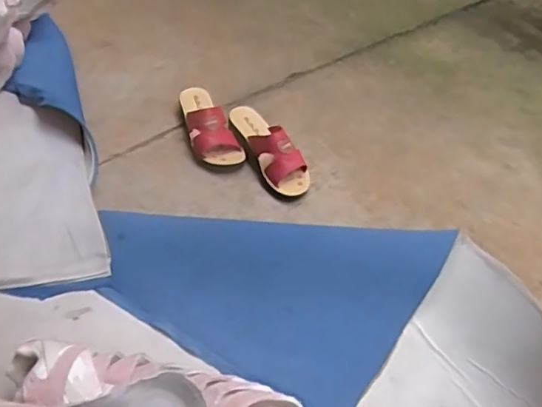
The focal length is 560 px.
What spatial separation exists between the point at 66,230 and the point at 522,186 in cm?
85.0

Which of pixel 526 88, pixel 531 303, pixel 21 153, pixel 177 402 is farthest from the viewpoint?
pixel 526 88

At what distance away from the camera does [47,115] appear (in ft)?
3.340

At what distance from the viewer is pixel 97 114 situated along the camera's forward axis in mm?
1118

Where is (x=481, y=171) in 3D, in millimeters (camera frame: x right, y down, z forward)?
(414, -63, 1111)

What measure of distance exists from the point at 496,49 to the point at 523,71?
90 millimetres

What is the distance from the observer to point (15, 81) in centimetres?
108.5

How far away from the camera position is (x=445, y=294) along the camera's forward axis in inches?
34.33

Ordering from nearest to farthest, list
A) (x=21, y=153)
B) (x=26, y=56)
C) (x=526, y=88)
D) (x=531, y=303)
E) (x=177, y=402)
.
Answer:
(x=177, y=402)
(x=531, y=303)
(x=21, y=153)
(x=26, y=56)
(x=526, y=88)

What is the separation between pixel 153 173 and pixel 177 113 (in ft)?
0.502

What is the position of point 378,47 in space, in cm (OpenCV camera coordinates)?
(25.7, -37.3, 134.9)

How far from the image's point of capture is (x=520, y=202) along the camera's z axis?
1069 millimetres

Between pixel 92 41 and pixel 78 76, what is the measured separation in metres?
0.118

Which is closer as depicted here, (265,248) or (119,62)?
(265,248)

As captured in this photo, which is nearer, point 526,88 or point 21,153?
point 21,153

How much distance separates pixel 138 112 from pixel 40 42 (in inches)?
9.83

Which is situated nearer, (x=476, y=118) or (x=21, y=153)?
(x=21, y=153)

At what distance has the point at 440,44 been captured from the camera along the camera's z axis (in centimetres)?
138.6

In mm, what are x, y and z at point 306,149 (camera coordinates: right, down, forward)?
(69, -107, 1102)

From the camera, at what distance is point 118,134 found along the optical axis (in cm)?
108.5

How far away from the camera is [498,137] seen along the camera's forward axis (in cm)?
118.2

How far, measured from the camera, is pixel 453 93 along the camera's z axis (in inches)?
49.72

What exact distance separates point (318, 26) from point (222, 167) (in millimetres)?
565
